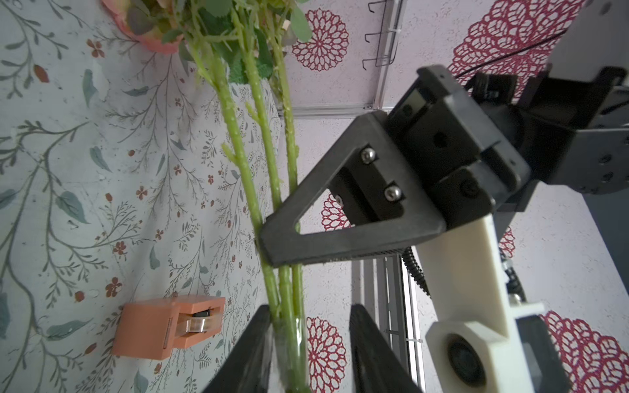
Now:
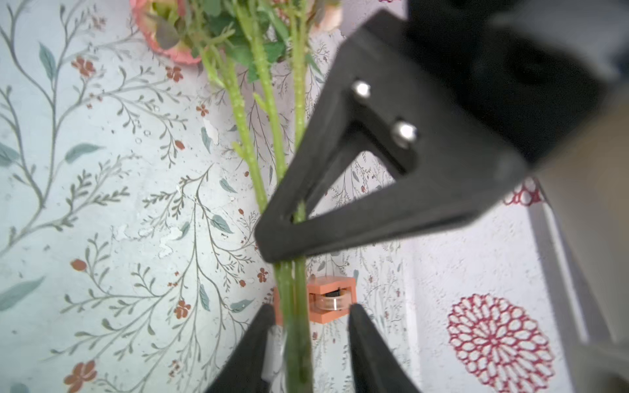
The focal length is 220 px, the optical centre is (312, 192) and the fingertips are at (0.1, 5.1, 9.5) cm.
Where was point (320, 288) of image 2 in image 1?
[192, 306]
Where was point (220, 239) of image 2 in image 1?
[65, 228]
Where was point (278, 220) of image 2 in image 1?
[291, 228]
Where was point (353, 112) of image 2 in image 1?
[350, 164]
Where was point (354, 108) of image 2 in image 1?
[353, 162]
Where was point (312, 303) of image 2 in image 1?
[178, 325]
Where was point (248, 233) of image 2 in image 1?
[111, 228]
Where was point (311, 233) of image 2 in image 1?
[322, 245]
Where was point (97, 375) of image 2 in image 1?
out of view
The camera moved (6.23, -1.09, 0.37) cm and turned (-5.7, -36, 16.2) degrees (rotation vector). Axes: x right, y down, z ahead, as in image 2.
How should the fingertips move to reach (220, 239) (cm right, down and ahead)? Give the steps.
Match in image 1: (65, 228)
Lens distortion: small
Without the rotation = (65, 228) rotated by (5.7, 36, -16.2) degrees = (274, 228)
Shift in x = 274 - 220 = 54 px
Pixels from centre = 274 - 312 = -38 px
Depth = (focal length · move right - pixels from centre · move ahead) / shift = (220 · 6.23 - (-38) · 0.37) / 54 = (1370.6 - (-14.06)) / 54 = 1384.66 / 54 = 25.6 cm
Right of the camera ≈ -10.7 cm
Down from the camera ≈ 5.1 cm
Offset = (right, down, depth) - fingertips = (-10.7, 5.1, 25.6) - (0.1, 5.1, 9.5) = (-10.8, 0.0, 16.1) cm
Would the fingertips close on that exact spot? no
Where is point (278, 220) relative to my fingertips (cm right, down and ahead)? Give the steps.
Match in image 1: (291, 228)
Lens distortion: small
Without the rotation = (291, 228) rotated by (5.7, 36, -16.2) degrees = (449, 192)
Shift in x = 449 - 278 = 171 px
Pixels from centre = 449 - 312 = 137 px
Depth = (focal length · move right - pixels from centre · move ahead) / shift = (220 · 6.23 - 137 · 0.37) / 171 = (1370.6 - 50.69) / 171 = 1319.91 / 171 = 7.7 cm
Right of the camera = (x - centre x) · depth / focal length = (278 - 312) · 7.7 / 220 = -1.2 cm
Down from the camera = (y - centre y) · depth / focal length = (220 - 192) · 7.7 / 220 = 1.0 cm
Offset = (right, down, depth) - fingertips = (-1.2, 1.0, 7.7) - (0.1, 5.1, 9.5) = (-1.3, -4.1, -1.8) cm
Would the fingertips close on that exact spot? no
